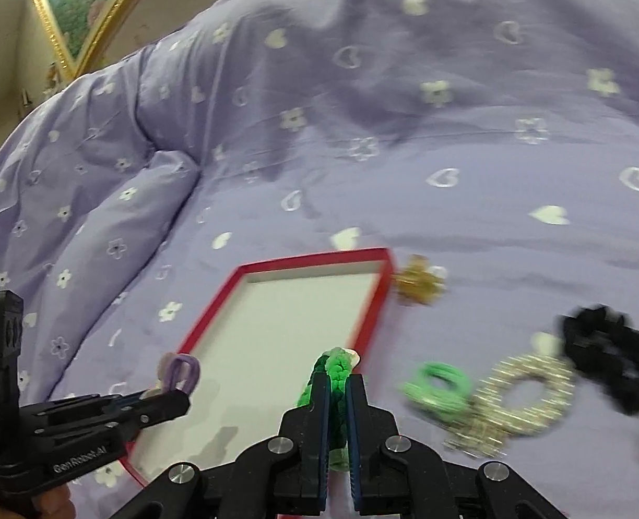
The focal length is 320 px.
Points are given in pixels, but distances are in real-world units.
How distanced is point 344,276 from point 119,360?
378 millimetres

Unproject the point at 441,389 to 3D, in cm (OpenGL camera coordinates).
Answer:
(8.3, -8.7, -19.4)

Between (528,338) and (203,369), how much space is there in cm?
31.8

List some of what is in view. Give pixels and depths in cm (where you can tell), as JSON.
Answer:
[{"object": "pearl ring", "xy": [519, 406]}, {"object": "green braided band", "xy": [334, 372]}, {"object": "black scrunchie", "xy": [608, 356]}, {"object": "green hair tie", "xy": [436, 393]}, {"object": "purple tie", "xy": [181, 372]}, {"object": "purple bedspread", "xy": [430, 150], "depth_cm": 40.4}]

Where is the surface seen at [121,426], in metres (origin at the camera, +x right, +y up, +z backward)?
(-0.112, -0.089, -0.136)

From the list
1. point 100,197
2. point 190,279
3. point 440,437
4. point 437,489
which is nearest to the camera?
point 437,489

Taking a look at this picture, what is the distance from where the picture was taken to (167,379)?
203 millimetres

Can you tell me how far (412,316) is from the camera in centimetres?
26.1

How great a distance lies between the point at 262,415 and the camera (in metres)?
0.24

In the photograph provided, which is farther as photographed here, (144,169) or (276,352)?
(144,169)

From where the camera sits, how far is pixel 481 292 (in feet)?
0.79

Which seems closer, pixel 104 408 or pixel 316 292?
pixel 104 408

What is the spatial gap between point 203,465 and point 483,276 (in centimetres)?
29.5

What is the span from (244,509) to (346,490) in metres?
0.15

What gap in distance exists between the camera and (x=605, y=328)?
0.14 meters

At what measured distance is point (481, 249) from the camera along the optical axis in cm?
27.3

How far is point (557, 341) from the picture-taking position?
0.17 metres

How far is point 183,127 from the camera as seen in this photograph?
0.69 m
